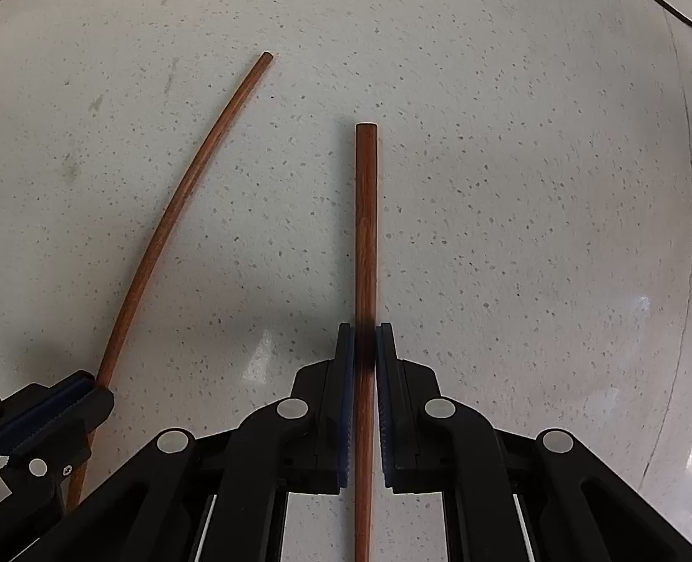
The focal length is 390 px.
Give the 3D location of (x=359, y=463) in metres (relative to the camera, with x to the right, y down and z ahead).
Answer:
(0.005, 0.069, 0.132)

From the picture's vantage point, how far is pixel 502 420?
0.132m

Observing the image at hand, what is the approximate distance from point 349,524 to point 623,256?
15.7 cm

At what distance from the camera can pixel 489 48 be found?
0.132m

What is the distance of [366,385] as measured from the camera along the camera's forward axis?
0.422ft

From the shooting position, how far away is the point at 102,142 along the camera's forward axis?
0.138m

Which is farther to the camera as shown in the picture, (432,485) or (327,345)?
(327,345)

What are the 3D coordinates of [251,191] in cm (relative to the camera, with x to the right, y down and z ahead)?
(-3.5, -3.2, 13.5)

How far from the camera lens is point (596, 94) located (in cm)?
13.0

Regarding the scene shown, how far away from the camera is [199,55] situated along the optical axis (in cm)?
13.6

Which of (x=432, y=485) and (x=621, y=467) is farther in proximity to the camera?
(x=621, y=467)

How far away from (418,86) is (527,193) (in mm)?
59

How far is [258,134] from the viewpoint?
135mm

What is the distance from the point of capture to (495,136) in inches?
5.18

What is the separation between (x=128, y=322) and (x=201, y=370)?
36mm

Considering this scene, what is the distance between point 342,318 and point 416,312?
0.026 meters

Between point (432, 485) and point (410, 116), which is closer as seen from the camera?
point (432, 485)

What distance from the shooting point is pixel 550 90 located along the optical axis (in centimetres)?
13.1

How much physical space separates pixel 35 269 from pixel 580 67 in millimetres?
272

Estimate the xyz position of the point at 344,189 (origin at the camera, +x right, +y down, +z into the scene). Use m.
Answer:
(-0.001, -0.033, 0.134)

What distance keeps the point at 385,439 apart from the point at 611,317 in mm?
113
